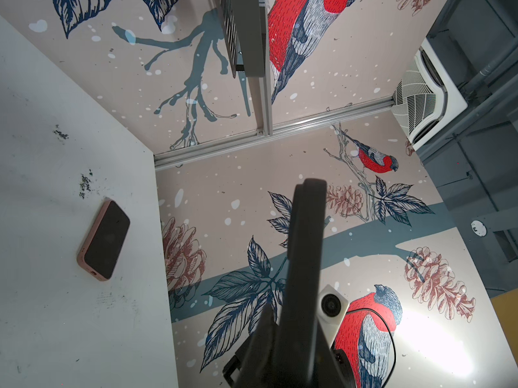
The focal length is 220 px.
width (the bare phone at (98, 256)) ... 2.7 in
